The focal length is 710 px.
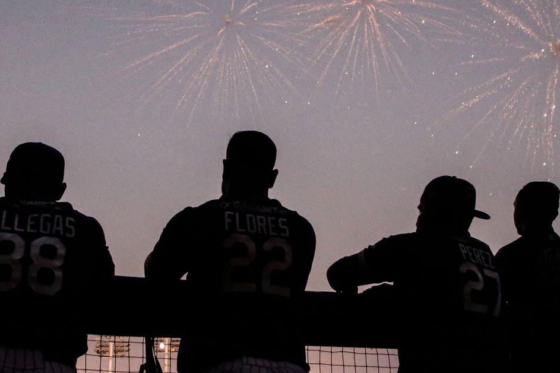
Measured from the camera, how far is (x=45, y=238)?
3275mm

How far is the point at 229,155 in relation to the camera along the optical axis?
374cm

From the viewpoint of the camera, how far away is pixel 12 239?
3218mm

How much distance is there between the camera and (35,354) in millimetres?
3084

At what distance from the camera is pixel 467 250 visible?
395 centimetres

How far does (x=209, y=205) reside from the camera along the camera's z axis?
3461mm

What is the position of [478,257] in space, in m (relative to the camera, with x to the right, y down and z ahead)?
(1.11, 0.40, 3.98)

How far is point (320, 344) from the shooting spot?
13.1ft

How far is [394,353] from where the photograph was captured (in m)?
4.59

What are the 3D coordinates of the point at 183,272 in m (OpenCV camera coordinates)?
(-0.47, 0.42, 3.48)

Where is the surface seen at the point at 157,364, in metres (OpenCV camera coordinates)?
(-0.70, 1.02, 4.07)

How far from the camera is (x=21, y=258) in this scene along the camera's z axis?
3.18 m

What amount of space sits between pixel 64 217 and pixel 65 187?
1.19 ft
